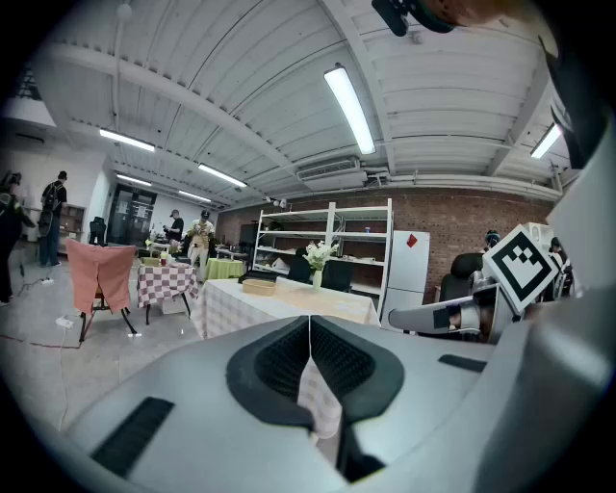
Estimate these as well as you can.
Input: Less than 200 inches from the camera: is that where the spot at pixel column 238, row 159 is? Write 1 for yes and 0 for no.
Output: 1
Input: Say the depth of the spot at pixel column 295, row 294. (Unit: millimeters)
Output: The camera sees the spot at pixel column 295, row 294 at a depth of 764 millimeters.
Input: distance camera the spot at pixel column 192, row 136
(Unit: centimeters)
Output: The spot at pixel column 192, row 136 lies at roughly 193.5 centimeters from the camera.
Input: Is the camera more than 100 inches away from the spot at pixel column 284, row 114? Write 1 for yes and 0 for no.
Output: 0
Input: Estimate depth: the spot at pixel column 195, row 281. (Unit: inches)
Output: The spot at pixel column 195, row 281 sits 56.6 inches from the camera.
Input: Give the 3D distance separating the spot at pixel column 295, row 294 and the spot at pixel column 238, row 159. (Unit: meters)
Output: The straight-line distance between the spot at pixel column 295, row 294 and the spot at pixel column 238, row 159 is 3.354 meters.
